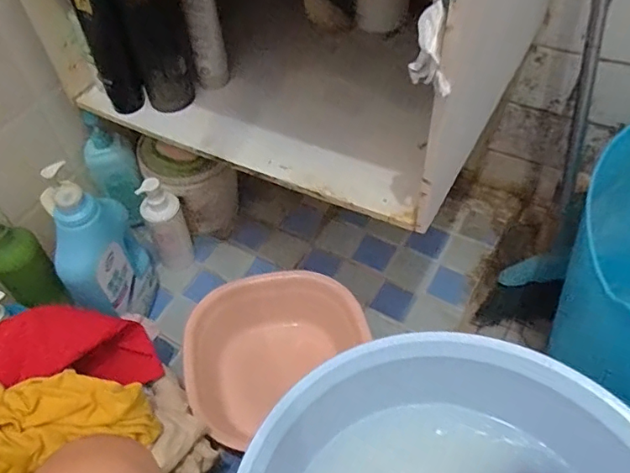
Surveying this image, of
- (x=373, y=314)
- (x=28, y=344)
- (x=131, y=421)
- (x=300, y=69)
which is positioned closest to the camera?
(x=131, y=421)

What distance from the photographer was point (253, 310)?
33.88 inches

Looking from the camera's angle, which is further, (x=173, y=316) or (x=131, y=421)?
(x=173, y=316)

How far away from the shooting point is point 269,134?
694mm

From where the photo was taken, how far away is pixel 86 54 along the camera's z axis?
715mm

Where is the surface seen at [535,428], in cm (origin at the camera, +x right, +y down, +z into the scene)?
(23.3, 20.4, 56.8)

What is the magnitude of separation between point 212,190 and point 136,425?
1.529 feet

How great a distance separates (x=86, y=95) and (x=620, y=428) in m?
0.791

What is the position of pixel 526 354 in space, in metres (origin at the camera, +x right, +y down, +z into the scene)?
(0.200, 0.113, 0.512)

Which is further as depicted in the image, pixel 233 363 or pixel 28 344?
pixel 233 363

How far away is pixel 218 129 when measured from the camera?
27.29 inches

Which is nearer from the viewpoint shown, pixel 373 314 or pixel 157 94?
pixel 157 94

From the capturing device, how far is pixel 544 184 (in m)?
1.042

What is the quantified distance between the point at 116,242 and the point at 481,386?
552mm

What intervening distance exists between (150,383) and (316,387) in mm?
293

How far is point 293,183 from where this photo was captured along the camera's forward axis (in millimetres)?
648

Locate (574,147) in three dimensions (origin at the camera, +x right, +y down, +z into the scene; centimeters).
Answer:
(36.7, -12.6, 78.0)

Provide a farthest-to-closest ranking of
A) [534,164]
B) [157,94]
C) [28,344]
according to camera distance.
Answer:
[534,164] > [157,94] > [28,344]

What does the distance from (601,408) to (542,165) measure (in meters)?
0.622

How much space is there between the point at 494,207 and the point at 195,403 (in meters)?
0.697

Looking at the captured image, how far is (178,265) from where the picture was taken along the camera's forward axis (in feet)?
3.205

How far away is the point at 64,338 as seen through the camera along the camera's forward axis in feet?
2.170

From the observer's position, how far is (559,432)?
0.558m
